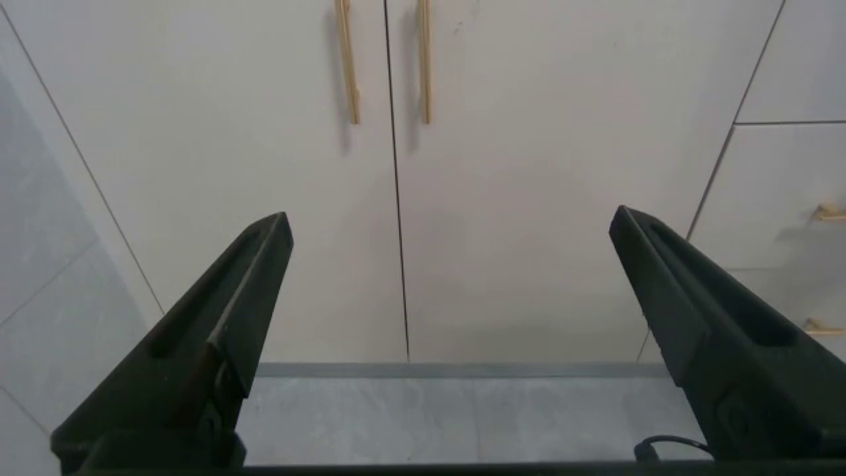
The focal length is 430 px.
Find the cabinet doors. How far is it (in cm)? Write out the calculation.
Pixel: (530, 172)
Edge pixels: (399, 181), (707, 181)
Apparent size = 707 - 399 = 308 px
Physical size ≈ 35.8 cm
Depth = focal length * physical size / apparent size = 430 * 35.8 / 308 = 50.0 cm
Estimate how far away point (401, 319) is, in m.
0.64
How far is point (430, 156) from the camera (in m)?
0.48
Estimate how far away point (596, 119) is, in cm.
45.5
